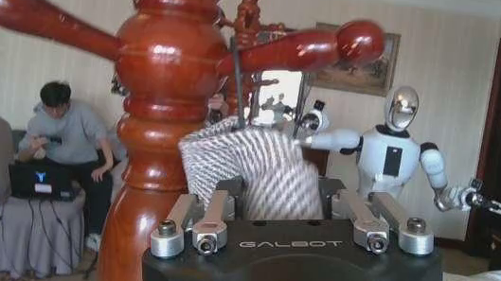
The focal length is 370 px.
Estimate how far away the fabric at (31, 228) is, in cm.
222.0
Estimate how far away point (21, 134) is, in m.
3.301
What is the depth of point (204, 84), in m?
0.276
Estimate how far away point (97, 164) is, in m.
2.937
